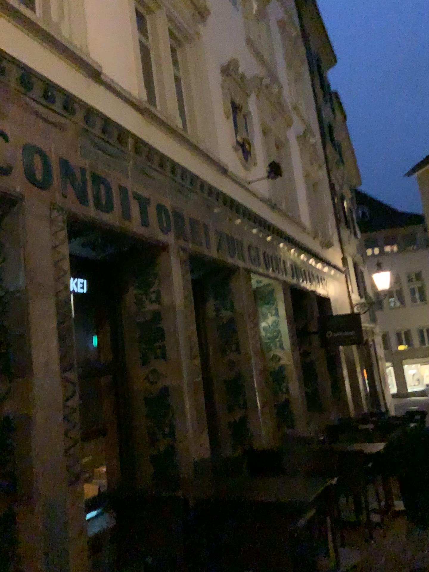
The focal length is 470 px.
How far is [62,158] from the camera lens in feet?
11.5

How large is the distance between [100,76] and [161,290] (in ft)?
6.51

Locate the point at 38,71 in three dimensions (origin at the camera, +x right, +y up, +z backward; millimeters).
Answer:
(-1274, 1512, -3436)

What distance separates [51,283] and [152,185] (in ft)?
5.77

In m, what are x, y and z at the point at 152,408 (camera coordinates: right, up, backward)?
(-0.58, -1.21, -4.45)

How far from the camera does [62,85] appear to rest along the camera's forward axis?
12.0 ft

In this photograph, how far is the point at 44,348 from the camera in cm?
301

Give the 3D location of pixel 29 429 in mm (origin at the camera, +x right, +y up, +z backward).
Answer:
(-1118, -904, -2869)

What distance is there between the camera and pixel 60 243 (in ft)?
11.0

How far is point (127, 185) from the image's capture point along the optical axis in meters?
4.24

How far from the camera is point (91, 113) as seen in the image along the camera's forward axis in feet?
13.0

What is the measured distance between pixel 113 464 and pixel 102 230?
231 centimetres

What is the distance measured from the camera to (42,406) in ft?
9.60

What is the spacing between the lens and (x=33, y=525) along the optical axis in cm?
271

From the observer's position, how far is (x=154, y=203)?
4551 mm

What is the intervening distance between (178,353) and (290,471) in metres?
1.49
